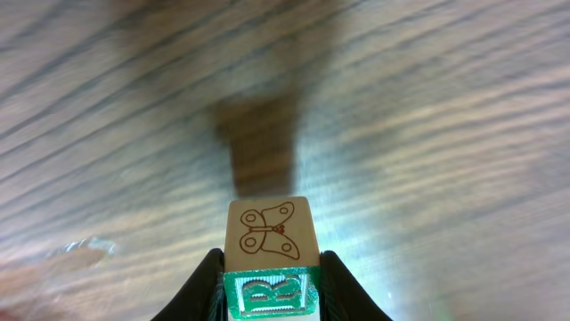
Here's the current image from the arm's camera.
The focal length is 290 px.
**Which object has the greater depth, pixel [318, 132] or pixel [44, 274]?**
Pixel [44, 274]

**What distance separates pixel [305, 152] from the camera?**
12 centimeters

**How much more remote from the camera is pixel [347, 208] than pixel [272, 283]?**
5 centimeters

